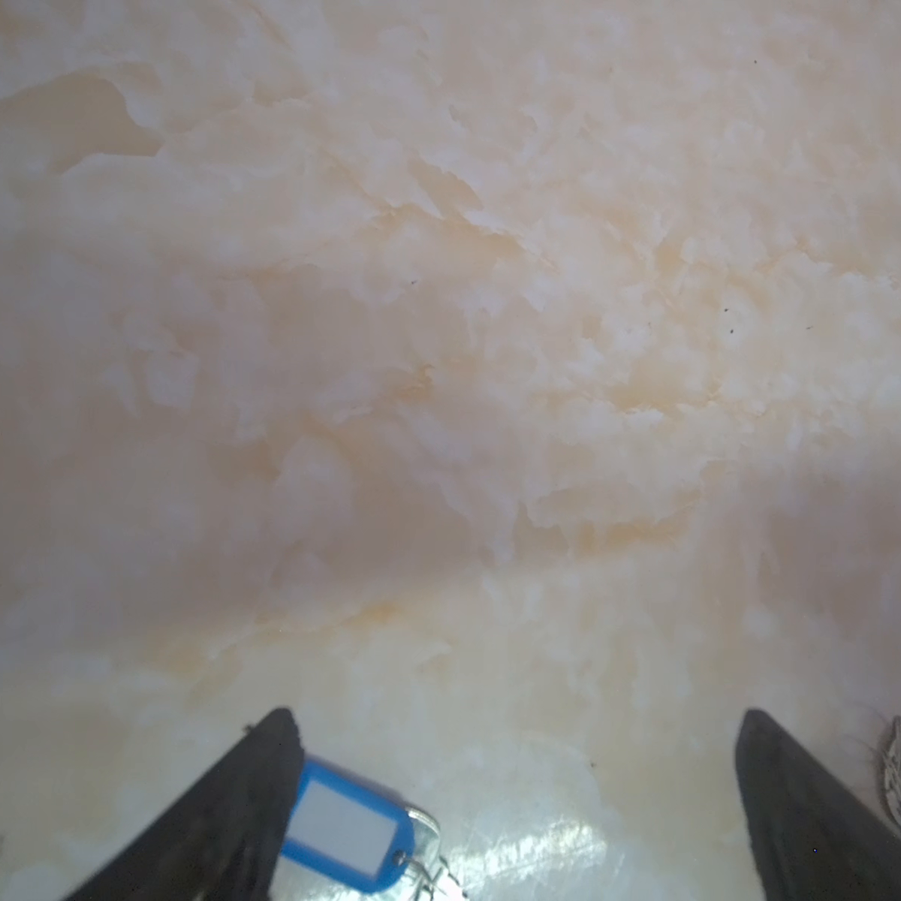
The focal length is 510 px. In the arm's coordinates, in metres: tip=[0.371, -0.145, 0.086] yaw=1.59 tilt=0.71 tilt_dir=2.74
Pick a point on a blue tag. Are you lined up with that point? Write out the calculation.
Blue tag: at (348, 827)
Going straight down, the gripper lands at: (428, 657)
Gap right in the picture ≈ -0.023 m
Gap up in the picture ≈ -0.043 m
Picture right, in the arm's axes = (cos(yaw), sin(yaw)) = (cos(1.59), sin(1.59)) = (-0.019, 1.000)
Picture up, in the arm's axes = (-sin(yaw), cos(yaw)) = (-1.000, -0.019)
Move = gap right * picture right + gap up * picture up = -0.023 * (-0.019, 1.000) + (-0.043) * (-1.000, -0.019) = (0.043, -0.022) m
Goal = tip + move = (0.371, -0.145) + (0.043, -0.022) = (0.414, -0.167) m
Distance to move = sqrt(0.043^2 + (-0.022)^2) = 0.048 m
Lined up (within 0.02 m)? 0.048 >= 0.02, so no
